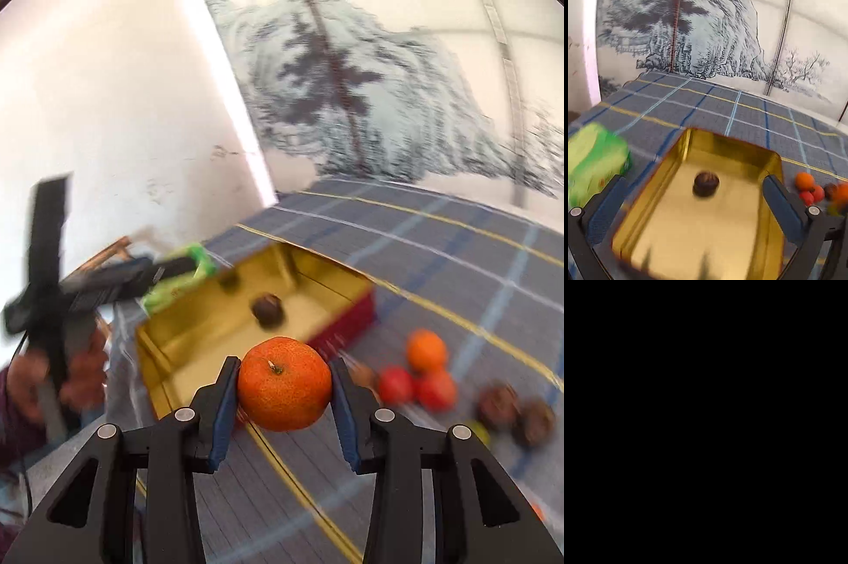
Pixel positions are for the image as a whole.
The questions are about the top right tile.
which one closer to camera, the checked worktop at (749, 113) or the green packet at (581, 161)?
The green packet
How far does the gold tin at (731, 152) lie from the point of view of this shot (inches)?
11.7 inches
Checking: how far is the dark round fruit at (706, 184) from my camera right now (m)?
0.231 metres
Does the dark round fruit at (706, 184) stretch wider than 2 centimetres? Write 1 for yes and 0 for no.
1
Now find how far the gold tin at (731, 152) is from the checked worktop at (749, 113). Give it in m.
0.224 metres
